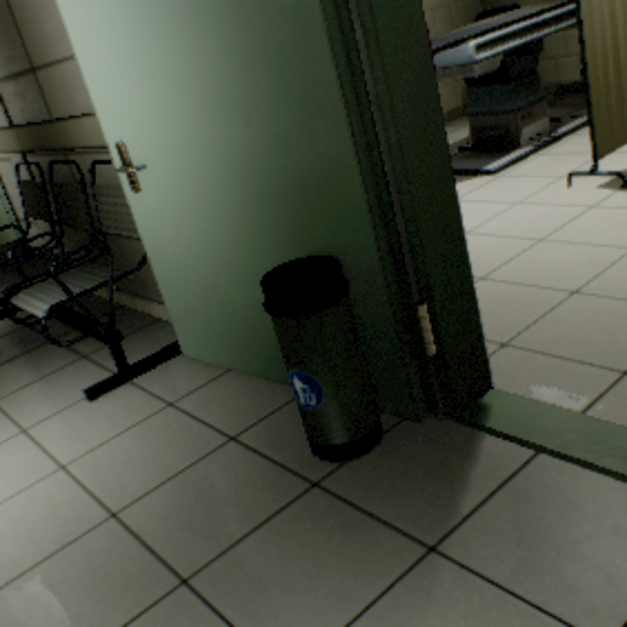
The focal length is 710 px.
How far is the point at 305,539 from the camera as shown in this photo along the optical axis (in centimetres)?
208

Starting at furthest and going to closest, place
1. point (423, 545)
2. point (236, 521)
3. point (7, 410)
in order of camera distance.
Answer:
point (7, 410) → point (236, 521) → point (423, 545)

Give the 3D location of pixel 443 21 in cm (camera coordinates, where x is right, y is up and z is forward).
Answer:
(130, 293, 705)

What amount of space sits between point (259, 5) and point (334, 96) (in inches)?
14.2

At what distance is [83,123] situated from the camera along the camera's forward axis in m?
3.65

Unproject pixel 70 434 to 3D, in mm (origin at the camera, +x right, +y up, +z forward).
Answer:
(-1043, -517, 3057)

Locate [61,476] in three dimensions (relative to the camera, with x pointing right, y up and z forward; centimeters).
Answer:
(-97, -63, 275)

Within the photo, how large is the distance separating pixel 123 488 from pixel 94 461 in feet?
0.95

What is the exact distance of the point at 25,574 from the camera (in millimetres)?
2262

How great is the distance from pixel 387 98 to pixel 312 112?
0.78 feet

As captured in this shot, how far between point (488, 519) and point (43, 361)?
2805mm

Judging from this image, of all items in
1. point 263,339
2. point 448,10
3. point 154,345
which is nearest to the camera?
point 263,339

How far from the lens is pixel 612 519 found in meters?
1.86

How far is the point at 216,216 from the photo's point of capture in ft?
8.88

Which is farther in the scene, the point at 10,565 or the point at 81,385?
the point at 81,385

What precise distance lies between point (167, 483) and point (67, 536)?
1.19 feet

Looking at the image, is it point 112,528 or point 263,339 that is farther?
point 263,339

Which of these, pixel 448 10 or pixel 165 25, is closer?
pixel 165 25

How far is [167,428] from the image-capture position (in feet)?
9.48

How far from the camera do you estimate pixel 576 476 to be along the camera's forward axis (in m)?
2.03

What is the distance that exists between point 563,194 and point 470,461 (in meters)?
2.60

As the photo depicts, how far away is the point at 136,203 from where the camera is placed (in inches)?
122

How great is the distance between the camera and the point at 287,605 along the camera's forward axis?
187cm
